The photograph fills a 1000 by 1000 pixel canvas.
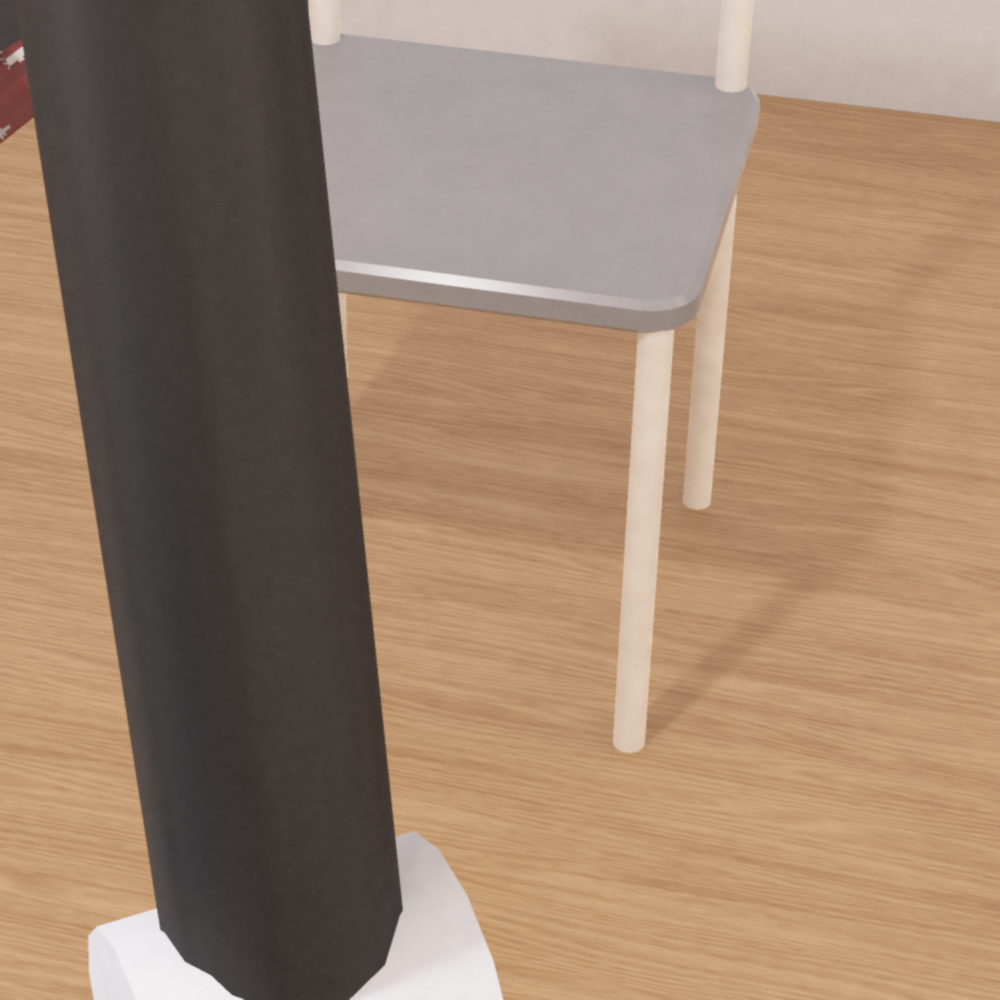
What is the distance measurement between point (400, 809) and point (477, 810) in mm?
66

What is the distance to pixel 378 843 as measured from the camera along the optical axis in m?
0.705

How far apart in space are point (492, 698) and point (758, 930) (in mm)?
357

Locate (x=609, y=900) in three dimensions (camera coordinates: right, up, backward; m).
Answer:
(0.090, -0.328, -1.945)

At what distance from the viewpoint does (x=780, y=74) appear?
3156 millimetres

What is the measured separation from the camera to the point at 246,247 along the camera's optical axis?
612 millimetres

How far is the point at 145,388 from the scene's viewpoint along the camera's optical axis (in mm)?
625

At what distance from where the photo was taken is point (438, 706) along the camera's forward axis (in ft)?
7.022

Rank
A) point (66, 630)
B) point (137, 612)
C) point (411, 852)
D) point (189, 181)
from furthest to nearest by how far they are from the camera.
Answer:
1. point (66, 630)
2. point (411, 852)
3. point (137, 612)
4. point (189, 181)

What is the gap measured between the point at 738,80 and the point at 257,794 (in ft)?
5.078

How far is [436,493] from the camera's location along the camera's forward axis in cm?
241.1

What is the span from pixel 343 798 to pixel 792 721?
4.862ft

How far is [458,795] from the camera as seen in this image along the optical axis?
6.708ft

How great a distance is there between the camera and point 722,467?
8.066ft

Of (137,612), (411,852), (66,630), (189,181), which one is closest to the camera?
(189,181)

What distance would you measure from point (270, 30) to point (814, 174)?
2.454 metres

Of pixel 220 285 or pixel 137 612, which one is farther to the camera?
pixel 137 612

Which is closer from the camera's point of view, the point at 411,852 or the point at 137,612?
the point at 137,612

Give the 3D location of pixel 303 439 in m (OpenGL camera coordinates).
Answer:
(-0.053, 0.016, -0.641)

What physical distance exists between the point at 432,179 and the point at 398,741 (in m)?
0.496

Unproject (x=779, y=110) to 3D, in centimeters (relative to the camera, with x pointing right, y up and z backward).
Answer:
(36.9, 51.4, -314.0)

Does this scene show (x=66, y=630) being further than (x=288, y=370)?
Yes

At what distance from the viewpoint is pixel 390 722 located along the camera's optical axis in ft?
6.959
